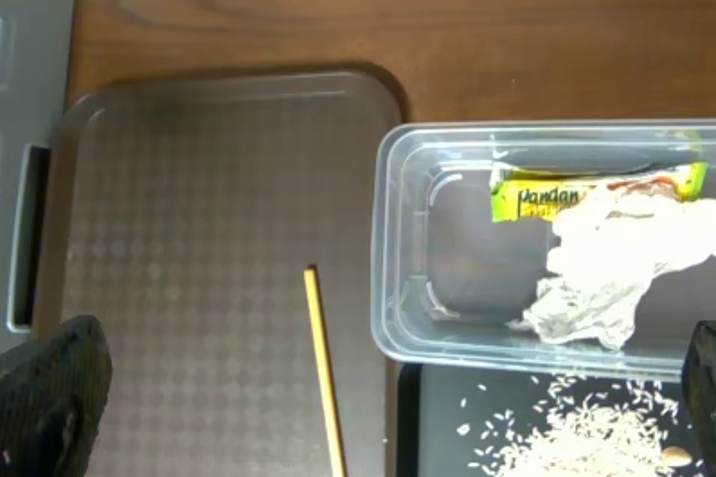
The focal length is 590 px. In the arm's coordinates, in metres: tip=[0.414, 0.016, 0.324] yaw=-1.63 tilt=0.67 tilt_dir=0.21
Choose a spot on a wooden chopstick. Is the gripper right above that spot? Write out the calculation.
Wooden chopstick: at (312, 269)
Where the gripper would land: (488, 304)
Error right in the picture ≈ -0.130 m
Error up in the picture ≈ 0.024 m
Picture right, in the arm's axes = (cos(yaw), sin(yaw)) = (cos(-1.63), sin(-1.63)) = (-0.059, -0.998)
Picture up, in the arm's axes = (-sin(yaw), cos(yaw)) = (0.998, -0.059)
Move = error right × picture right + error up × picture up = -0.130 × (-0.059, -0.998) + 0.024 × (0.998, -0.059) = (0.032, 0.128) m
Target = tip + move = (0.414, 0.016) + (0.032, 0.128) = (0.446, 0.144) m
Length of the move = √(0.032² + 0.128²) = 0.132 m
Lined up (within 0.02 m)? 0.132 ≥ 0.02, so no
